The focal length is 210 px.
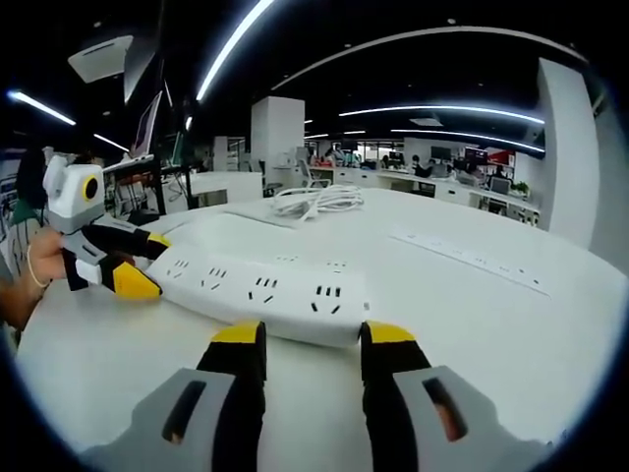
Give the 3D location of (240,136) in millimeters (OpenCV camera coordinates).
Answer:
(-1964, -2663, 4894)

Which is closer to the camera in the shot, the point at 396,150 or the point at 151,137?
the point at 151,137

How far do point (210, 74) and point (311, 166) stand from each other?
8.607ft

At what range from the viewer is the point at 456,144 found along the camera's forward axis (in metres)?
3.982

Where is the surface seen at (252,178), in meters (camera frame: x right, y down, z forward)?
(-0.622, -0.577, 1.995)

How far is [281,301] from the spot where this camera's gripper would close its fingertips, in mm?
36

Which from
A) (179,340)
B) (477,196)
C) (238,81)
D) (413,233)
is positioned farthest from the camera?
(238,81)

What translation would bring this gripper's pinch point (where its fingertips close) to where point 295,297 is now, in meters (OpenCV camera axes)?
(-0.024, -0.012, 0.012)

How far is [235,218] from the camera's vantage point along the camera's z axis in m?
0.422

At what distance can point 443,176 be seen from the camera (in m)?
2.633

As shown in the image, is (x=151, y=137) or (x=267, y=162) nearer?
(x=151, y=137)

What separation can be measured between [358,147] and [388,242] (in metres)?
5.368

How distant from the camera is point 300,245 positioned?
291 mm

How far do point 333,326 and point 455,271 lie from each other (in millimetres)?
186

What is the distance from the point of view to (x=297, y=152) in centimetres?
365.2

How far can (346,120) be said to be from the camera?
486.4 centimetres

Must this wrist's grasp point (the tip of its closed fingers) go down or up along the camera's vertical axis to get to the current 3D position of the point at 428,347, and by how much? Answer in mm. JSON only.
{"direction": "down", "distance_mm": 23}

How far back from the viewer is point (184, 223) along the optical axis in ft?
1.294

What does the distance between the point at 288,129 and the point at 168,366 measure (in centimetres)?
459.1

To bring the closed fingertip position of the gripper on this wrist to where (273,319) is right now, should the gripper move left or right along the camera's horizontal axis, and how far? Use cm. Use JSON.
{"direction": "left", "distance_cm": 3.8}

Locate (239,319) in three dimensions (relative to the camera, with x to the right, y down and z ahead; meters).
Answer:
(-0.053, 0.060, 0.133)

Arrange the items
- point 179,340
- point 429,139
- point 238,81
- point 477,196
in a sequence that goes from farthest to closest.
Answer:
point 429,139 → point 238,81 → point 477,196 → point 179,340

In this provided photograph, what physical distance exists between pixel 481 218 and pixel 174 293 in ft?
2.377

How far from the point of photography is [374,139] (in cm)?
500.9

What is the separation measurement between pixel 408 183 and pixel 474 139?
338.8 centimetres

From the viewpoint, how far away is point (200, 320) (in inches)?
5.42

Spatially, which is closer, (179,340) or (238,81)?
(179,340)
